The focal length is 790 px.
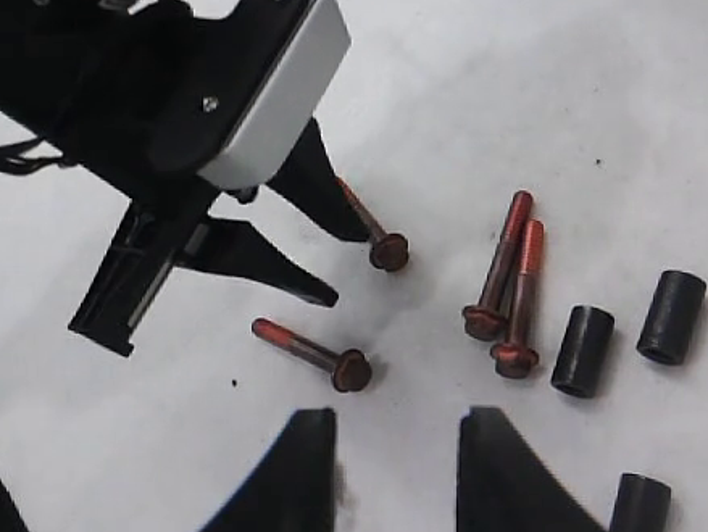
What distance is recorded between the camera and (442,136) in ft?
1.332

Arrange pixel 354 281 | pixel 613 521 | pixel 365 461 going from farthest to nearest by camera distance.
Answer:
pixel 354 281 → pixel 365 461 → pixel 613 521

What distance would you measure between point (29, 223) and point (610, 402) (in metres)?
0.388

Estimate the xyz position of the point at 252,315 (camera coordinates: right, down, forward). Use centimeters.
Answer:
(-5.2, 2.5, 41.1)

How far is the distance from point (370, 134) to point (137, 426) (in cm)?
19.4

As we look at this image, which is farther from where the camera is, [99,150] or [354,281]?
[354,281]

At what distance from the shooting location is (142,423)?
41.3 centimetres

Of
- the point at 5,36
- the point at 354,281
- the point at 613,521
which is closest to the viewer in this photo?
the point at 5,36

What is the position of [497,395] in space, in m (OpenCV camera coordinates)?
(0.060, 0.055, 0.333)

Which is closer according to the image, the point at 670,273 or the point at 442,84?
the point at 670,273

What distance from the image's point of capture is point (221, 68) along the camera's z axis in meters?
0.238

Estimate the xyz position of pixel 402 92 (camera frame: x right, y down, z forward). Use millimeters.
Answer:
(27, -95, 432)

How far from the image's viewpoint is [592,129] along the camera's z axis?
1.203ft

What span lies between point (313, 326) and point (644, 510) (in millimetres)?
175

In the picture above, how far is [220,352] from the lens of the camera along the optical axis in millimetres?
410

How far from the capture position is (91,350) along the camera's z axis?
453 mm

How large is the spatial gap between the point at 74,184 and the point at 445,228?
10.60 inches

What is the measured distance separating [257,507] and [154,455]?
32.9 centimetres

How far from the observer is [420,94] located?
0.425m

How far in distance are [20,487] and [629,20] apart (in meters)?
0.393

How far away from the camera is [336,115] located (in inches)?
17.58

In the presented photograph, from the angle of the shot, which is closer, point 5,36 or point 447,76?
point 5,36

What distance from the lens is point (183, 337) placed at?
0.426m
